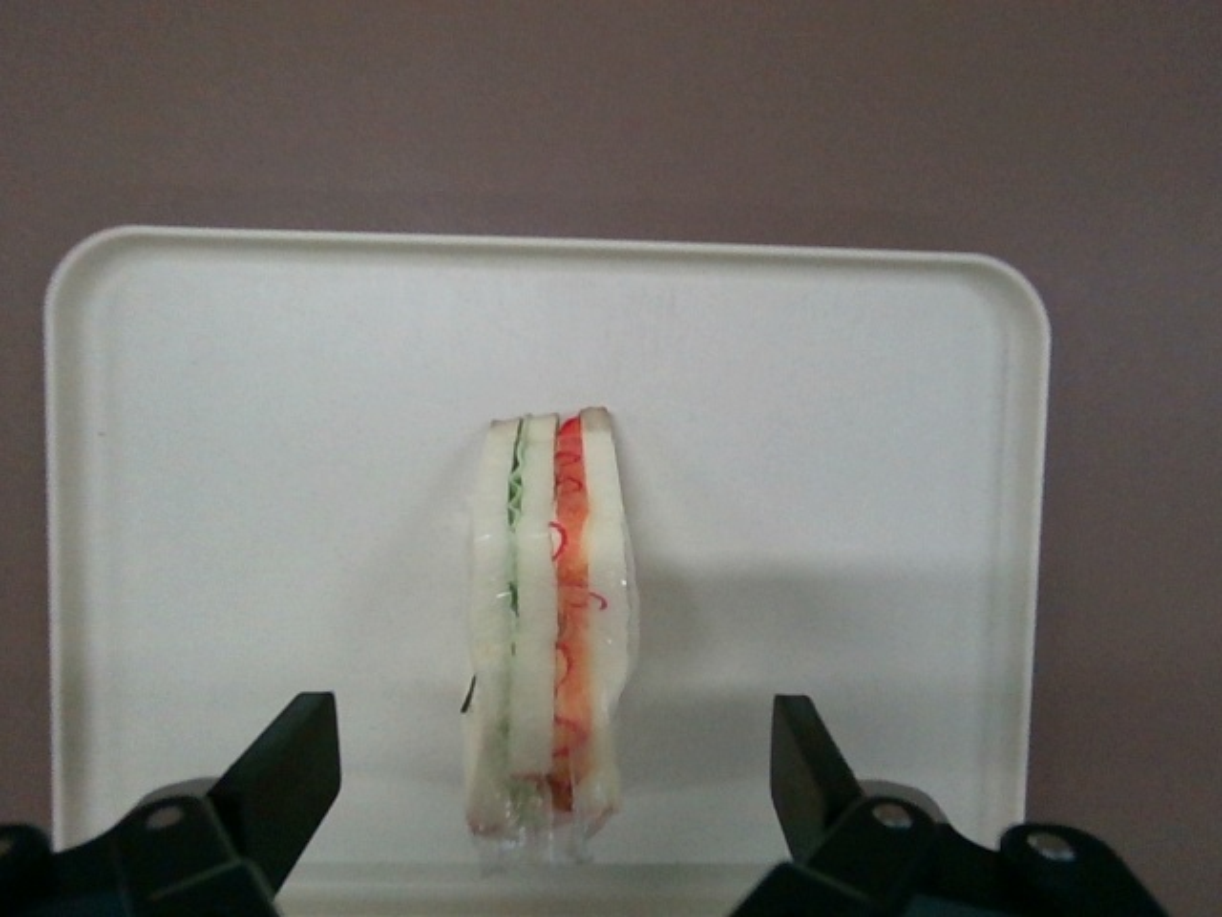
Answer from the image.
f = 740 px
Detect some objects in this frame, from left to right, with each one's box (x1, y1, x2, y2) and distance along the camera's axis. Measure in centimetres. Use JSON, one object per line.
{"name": "white tray", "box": [46, 227, 1048, 913], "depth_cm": 27.9}
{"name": "wrapped sandwich", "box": [462, 409, 638, 860], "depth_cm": 22.1}

